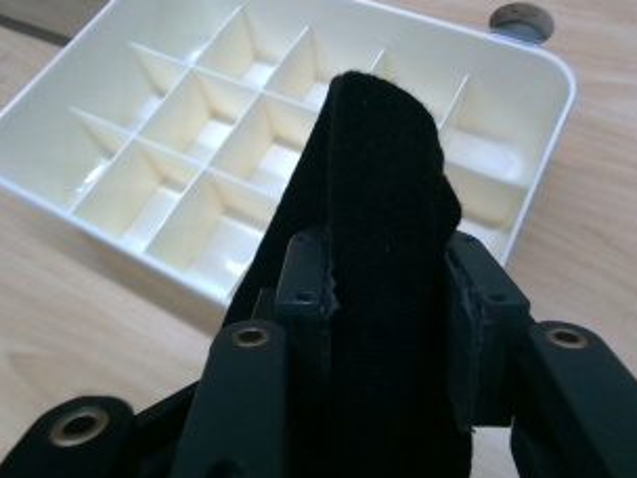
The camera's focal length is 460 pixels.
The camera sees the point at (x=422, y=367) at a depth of 8.3 centimeters.
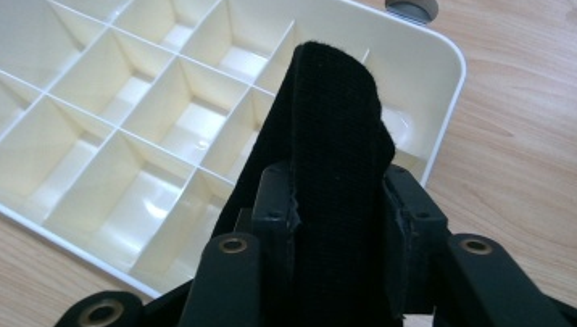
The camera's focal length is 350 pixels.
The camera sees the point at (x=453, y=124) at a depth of 26.9 centimeters.
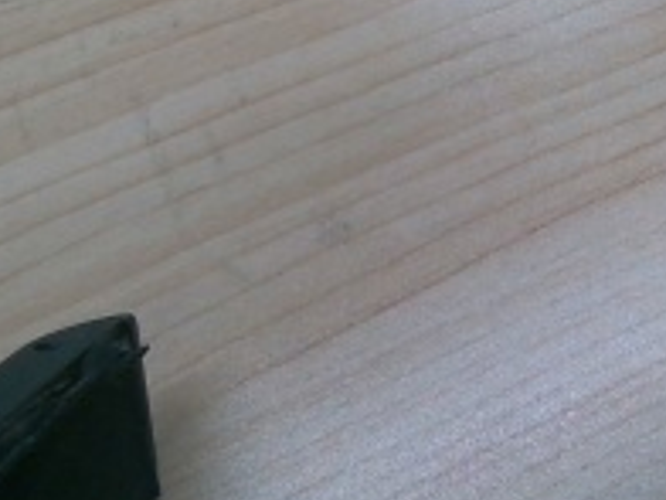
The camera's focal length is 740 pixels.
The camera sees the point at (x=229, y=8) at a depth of 14.1 centimeters.
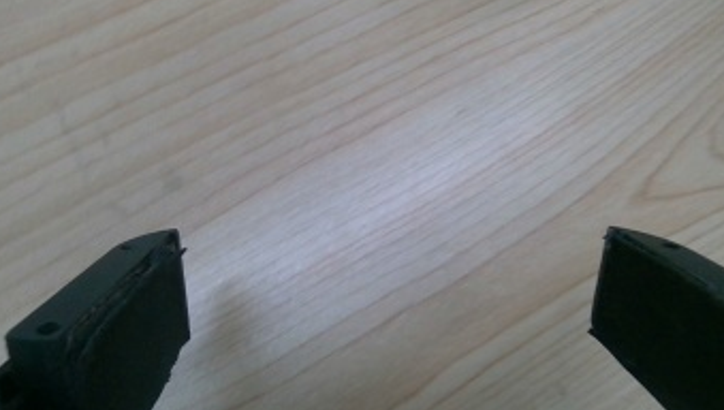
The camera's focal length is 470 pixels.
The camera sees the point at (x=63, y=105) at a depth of 13.2 centimeters.
